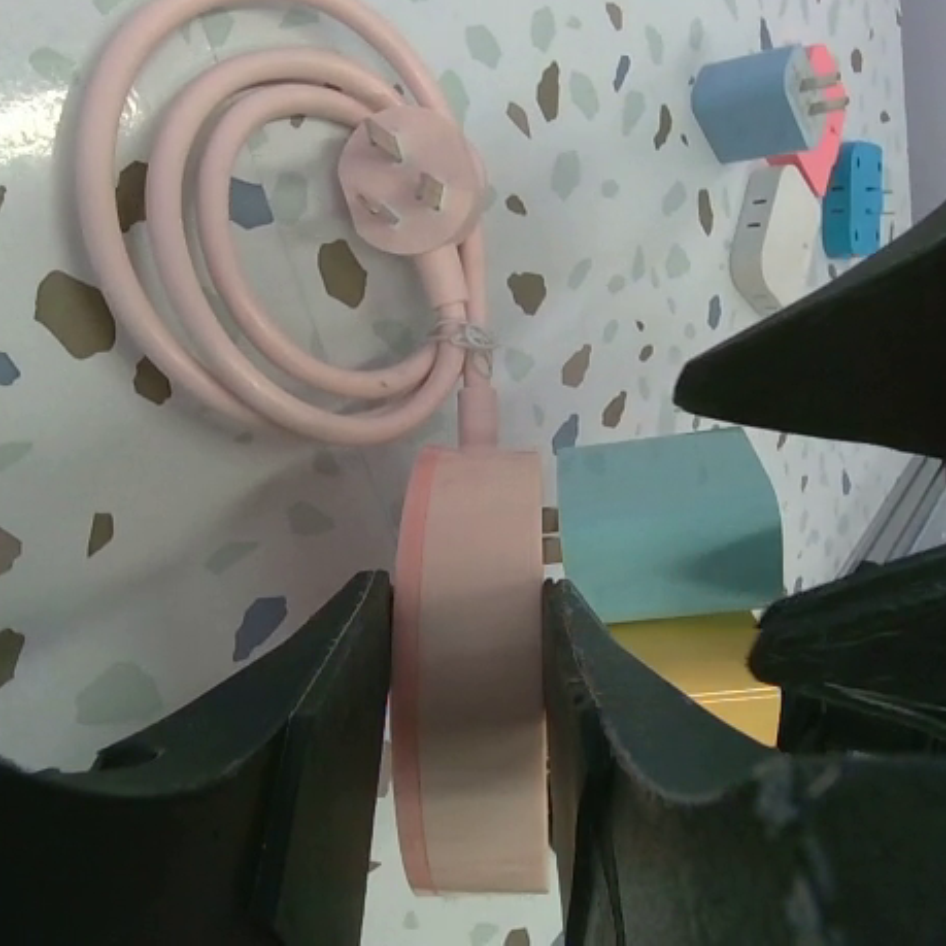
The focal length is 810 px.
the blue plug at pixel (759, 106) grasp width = 5.2 centimeters
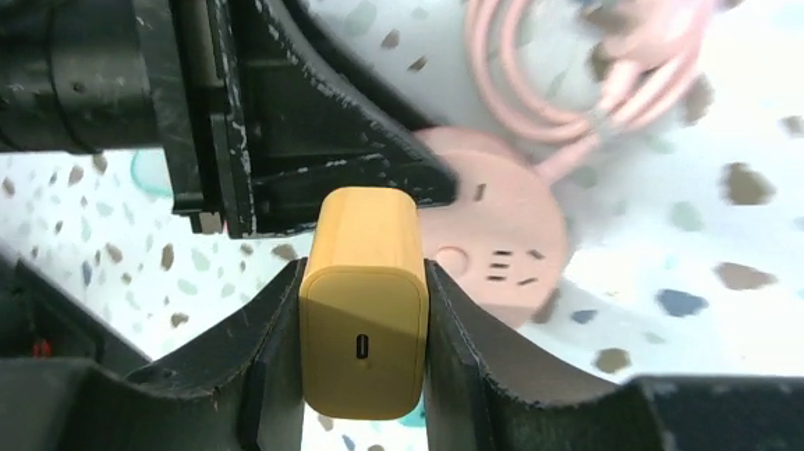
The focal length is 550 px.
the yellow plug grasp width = 2.6 centimeters
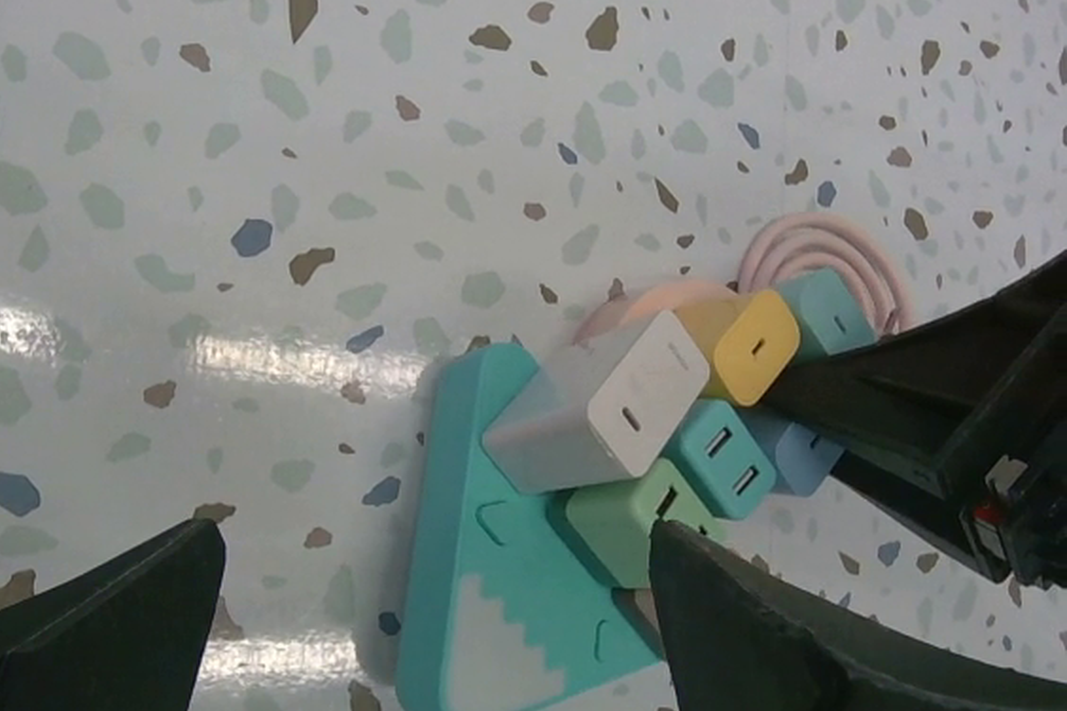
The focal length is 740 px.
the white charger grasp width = 7.6 centimeters
